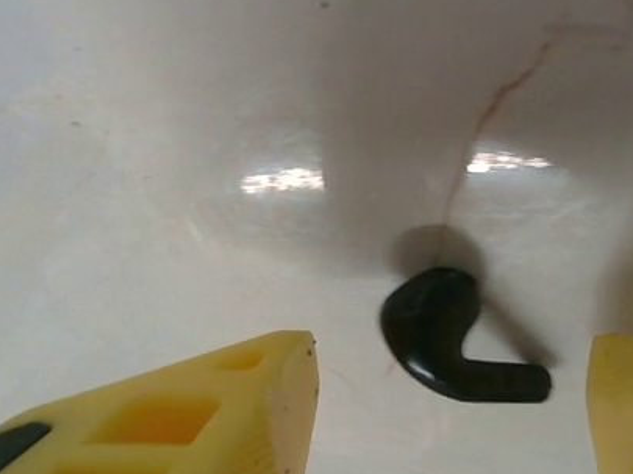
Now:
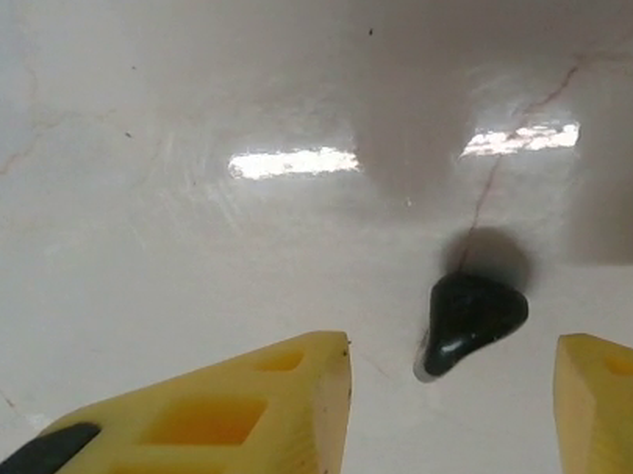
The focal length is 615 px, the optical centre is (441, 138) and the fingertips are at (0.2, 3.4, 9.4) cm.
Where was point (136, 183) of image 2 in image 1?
[85, 178]
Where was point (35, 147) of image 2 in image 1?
out of view
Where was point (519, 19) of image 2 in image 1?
out of view
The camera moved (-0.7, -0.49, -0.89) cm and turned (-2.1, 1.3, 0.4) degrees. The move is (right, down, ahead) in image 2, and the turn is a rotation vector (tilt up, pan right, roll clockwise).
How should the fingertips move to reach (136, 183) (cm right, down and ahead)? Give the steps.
Same point in image 1: (85, 178)
Lens distortion: small
With the camera's turn undone = (85, 178) rotated by (2.1, -1.3, -0.4) degrees = (67, 158)
Shift in x = 67 - 136 = -69 px
Pixels from centre = 67 - 441 = -374 px
Depth = (focal length * move right - pixels from centre * move ahead) / shift = (615 * (-0.7) - (-374) * (-0.89)) / (-69) = (-430.5 - 332.86) / (-69) = -763.36 / (-69) = 11.1 cm
Right of the camera = (x - centre x) * depth / focal length = (136 - 441) * 11.1 / 615 = -5.5 cm
Down from the camera = (y - centre y) * depth / focal length = (183 - 138) * 11.1 / 615 = 0.8 cm
Offset = (right, down, depth) - fingertips = (-5.5, 0.8, 11.1) - (0.2, 3.4, 9.4) = (-5.7, -2.6, 1.7) cm
Between the fingers? no
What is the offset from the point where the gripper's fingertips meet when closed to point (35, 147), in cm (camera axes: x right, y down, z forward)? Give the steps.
Same point in image 1: out of view, so can't triangulate
Estimated depth ≈ 11.0 cm
Right of the camera = (x - centre x) * depth / focal length = (35 - 441) * 11.0 / 615 = -7.3 cm
Down from the camera = (y - centre y) * depth / focal length = (147 - 138) * 11.0 / 615 = 0.2 cm
Offset = (right, down, depth) - fingertips = (-7.3, 0.2, 11.0) - (0.2, 3.4, 9.4) = (-7.5, -3.2, 1.6) cm
Between the fingers? no
